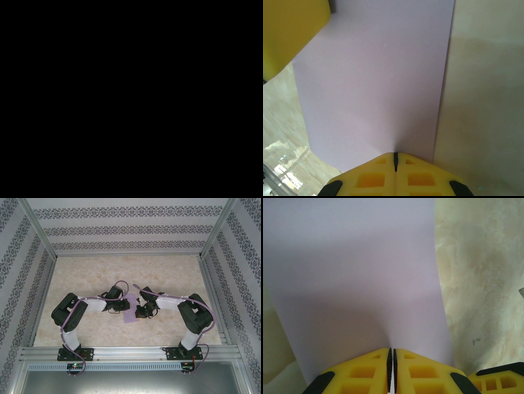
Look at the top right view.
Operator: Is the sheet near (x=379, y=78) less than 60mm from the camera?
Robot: No.
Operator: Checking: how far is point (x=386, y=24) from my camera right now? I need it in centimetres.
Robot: It's 6.7cm away.
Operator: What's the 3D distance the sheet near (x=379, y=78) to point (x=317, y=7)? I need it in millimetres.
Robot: They're about 38mm apart.
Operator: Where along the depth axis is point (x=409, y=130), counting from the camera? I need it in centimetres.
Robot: Close to 8.1cm.
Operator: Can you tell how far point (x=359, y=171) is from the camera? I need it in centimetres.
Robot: It's roughly 7.1cm from the lens.
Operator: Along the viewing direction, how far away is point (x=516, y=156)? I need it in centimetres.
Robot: Depth: 5.9cm.
